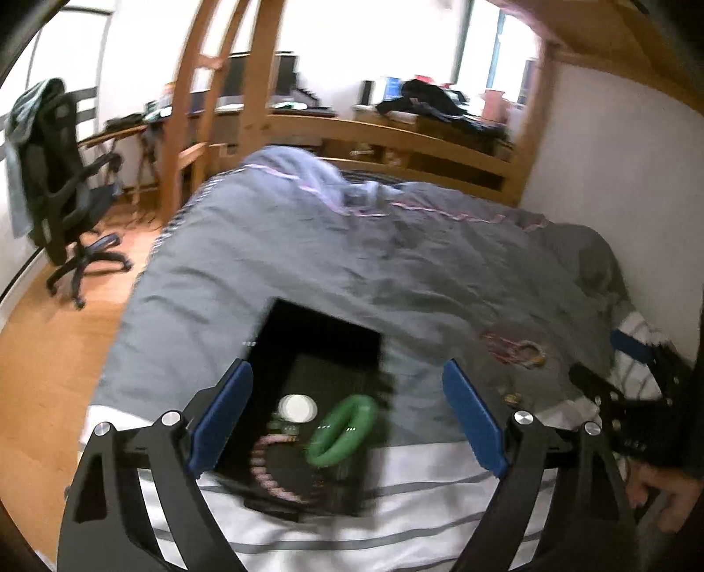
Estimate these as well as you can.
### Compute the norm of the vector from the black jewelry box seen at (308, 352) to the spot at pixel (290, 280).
3.9 in.

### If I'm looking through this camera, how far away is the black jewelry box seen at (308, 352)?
11.4 in.

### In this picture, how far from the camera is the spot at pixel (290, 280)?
13.4 in.

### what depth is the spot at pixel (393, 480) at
7.9 in.

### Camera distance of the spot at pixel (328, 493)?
7.2 in.

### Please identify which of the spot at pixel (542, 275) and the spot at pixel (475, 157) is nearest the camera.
The spot at pixel (542, 275).

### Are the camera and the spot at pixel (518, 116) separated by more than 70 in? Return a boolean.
False

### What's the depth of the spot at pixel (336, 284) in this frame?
14.9 in.

